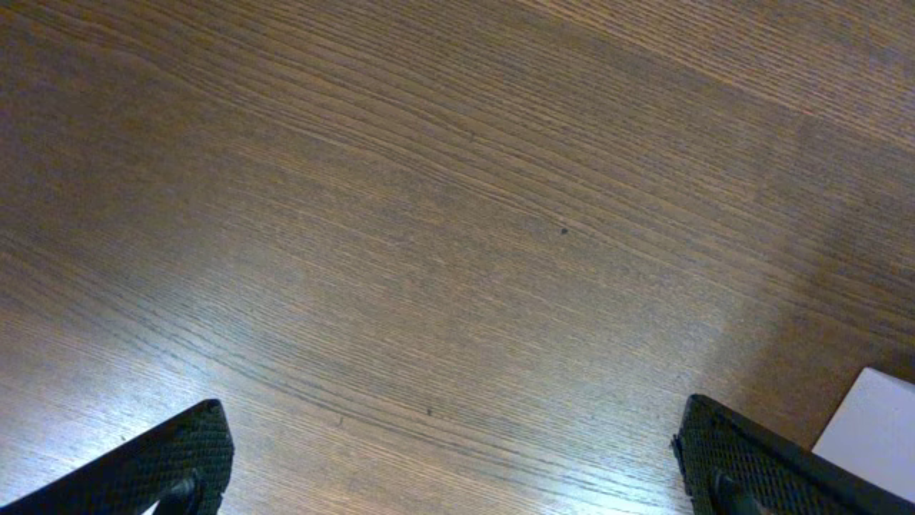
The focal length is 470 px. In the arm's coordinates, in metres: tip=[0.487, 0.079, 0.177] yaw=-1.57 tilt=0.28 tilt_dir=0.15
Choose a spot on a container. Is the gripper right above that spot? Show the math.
Container: pixel (874, 427)
Where the gripper would land: (471, 259)
Offset right in the picture ≈ 0.221 m
Offset up in the picture ≈ -0.083 m
Picture right, in the arm's axes = (cos(yaw), sin(yaw)) = (cos(-1.57), sin(-1.57)) = (0.001, -1.000)
Picture up, in the arm's axes = (-sin(yaw), cos(yaw)) = (1.000, 0.001)
Move = offset right × picture right + offset up × picture up = 0.221 × (0.001, -1.000) + (-0.083) × (1.000, 0.001) = (-0.083, -0.221) m
New position = tip + move = (0.487, 0.079) + (-0.083, -0.221) = (0.404, -0.142) m
Distance to move = √((-0.083)² + (-0.221)²) = 0.236 m
Lined up (within 0.02 m)? 0.236 ≥ 0.02, so no
